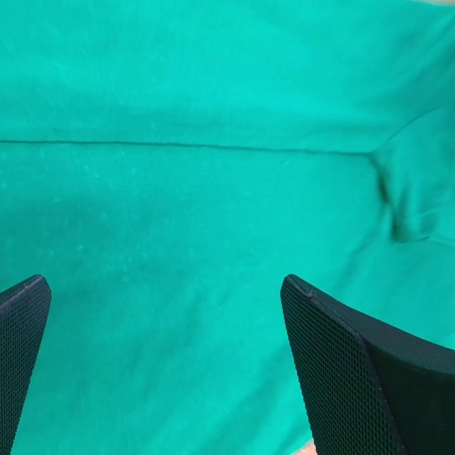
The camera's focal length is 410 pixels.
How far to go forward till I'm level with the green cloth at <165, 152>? approx. 0.115 m
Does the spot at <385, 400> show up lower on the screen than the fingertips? yes
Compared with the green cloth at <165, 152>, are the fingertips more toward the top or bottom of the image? bottom
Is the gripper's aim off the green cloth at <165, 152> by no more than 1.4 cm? no
